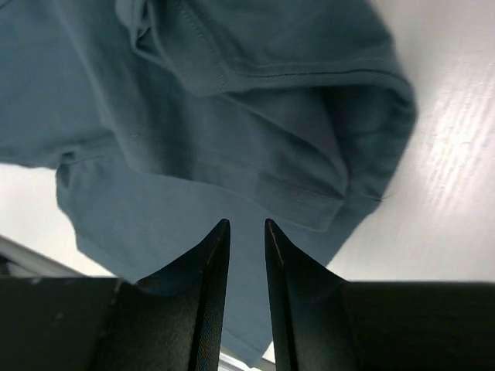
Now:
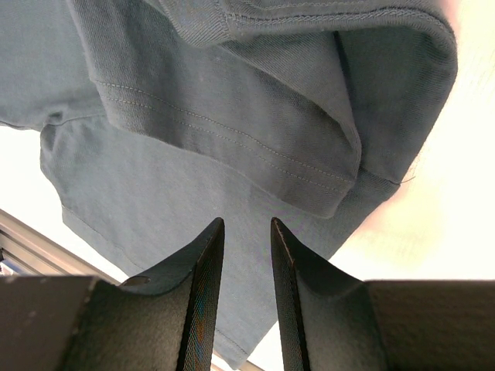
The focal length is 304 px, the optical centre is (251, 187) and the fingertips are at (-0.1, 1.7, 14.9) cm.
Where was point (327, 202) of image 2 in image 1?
[322, 218]
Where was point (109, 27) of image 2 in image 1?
[124, 86]
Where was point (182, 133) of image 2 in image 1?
[191, 167]
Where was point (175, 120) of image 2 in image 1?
[186, 158]
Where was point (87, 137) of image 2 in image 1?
[99, 173]
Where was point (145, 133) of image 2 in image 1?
[163, 174]
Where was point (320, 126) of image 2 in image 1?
[311, 158]
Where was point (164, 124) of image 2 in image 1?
[177, 164]
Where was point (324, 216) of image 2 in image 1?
[320, 229]
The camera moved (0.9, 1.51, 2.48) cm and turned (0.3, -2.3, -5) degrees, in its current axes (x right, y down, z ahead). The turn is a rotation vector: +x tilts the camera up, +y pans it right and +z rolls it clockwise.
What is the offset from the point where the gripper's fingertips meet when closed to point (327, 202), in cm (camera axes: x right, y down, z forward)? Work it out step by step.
Match in image 1: (322, 218)
Lens distortion: small
With the camera's turn undone = (322, 218) rotated by (-0.3, 2.3, 5) degrees = (332, 227)
Parallax in y = 227 - 202 = 25 px
Pixels from centre = 227 - 187 = 40 px
Depth = (focal length * move down - pixels from centre * move ahead) / parallax = (304 * 1.51 - 40 * 2.48) / 25 = (459.04 - 99.2) / 25 = 359.84 / 25 = 14.4 cm
Right of the camera = (x - centre x) * depth / focal length = (327 - 251) * 14.4 / 304 = 3.6 cm
Down from the camera = (y - centre y) * depth / focal length = (202 - 187) * 14.4 / 304 = 0.7 cm
From the fingertips = (right, down, depth) - fingertips = (3.6, 0.7, 14.4) - (-0.1, 1.7, 14.9) = (3.7, -1.0, -0.5) cm
Would closing now pinch that exact spot? maybe
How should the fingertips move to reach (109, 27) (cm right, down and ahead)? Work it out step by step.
Match in image 1: (124, 86)
Lens distortion: small
With the camera's turn undone = (124, 86) rotated by (-0.3, 2.3, 5) degrees = (147, 79)
Parallax in y = 79 - 27 = 52 px
Pixels from centre = 79 - 187 = -108 px
Depth = (focal length * move down - pixels from centre * move ahead) / parallax = (304 * 1.51 - (-108) * 2.48) / 52 = (459.04 - (-267.84)) / 52 = 726.88 / 52 = 14.0 cm
Right of the camera = (x - centre x) * depth / focal length = (109 - 251) * 14.0 / 304 = -6.5 cm
Down from the camera = (y - centre y) * depth / focal length = (27 - 187) * 14.0 / 304 = -7.4 cm
From the fingertips = (right, down, depth) - fingertips = (-6.5, -7.4, 14.0) - (-0.1, 1.7, 14.9) = (-6.4, -9.1, -0.9) cm
Would closing now pinch that exact spot? no
